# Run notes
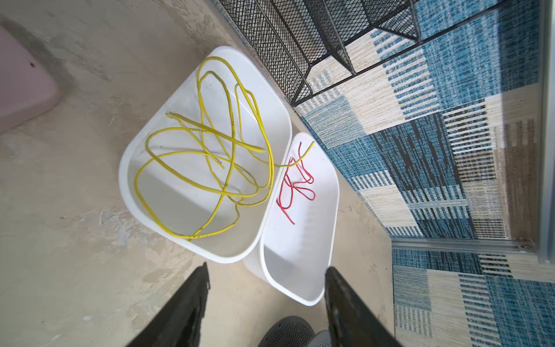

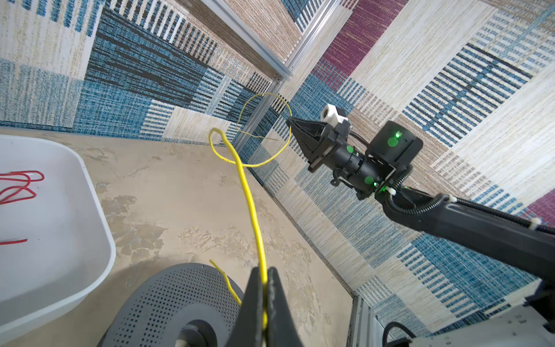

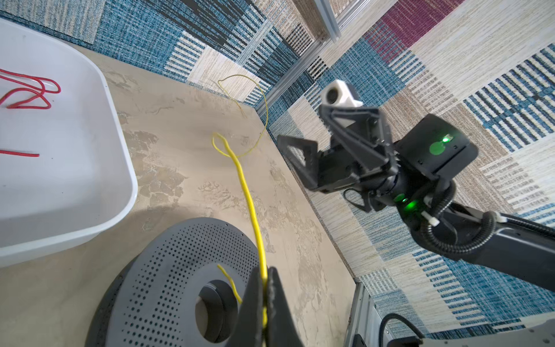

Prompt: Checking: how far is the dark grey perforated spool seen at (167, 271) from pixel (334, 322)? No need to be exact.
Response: 17 in

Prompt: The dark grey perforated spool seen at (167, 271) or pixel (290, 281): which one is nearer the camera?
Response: the dark grey perforated spool seen at (167, 271)

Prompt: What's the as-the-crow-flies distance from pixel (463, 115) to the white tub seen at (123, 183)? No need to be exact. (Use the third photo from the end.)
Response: 23 in

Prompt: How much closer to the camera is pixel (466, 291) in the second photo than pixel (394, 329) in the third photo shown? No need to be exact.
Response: 3 in

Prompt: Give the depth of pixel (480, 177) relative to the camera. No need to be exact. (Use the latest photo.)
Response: 20 in

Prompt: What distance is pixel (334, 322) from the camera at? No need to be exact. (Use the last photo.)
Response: 18 in

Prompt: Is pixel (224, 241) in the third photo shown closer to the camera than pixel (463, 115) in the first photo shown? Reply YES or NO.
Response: YES

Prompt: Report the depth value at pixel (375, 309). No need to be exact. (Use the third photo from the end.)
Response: 23 in

